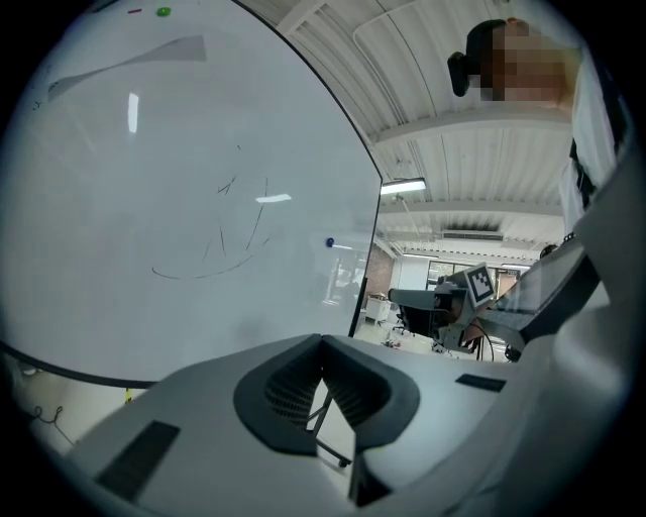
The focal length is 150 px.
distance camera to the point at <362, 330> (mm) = 3953
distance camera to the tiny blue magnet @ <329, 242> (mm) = 519
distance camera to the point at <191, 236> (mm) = 210
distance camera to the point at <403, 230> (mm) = 4641
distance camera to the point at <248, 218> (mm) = 291
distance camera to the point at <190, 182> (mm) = 192
